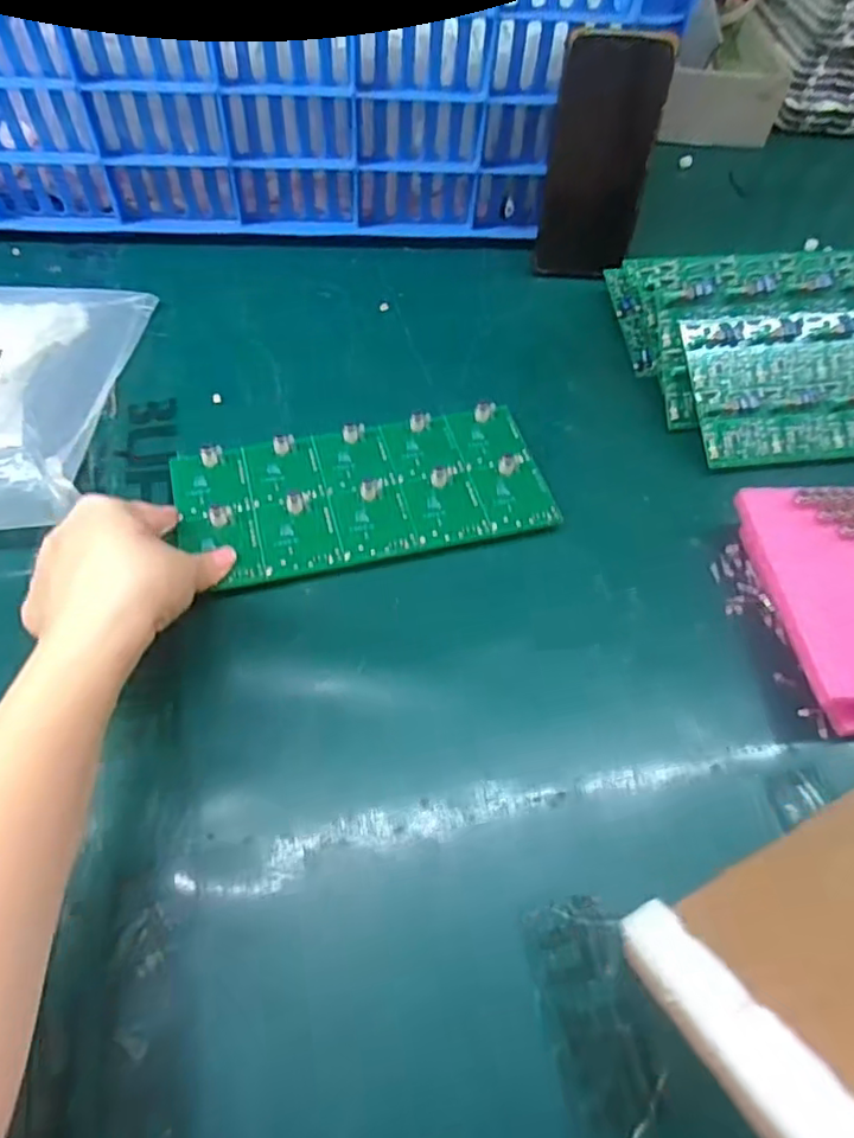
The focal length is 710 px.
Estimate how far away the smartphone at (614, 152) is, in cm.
53.2
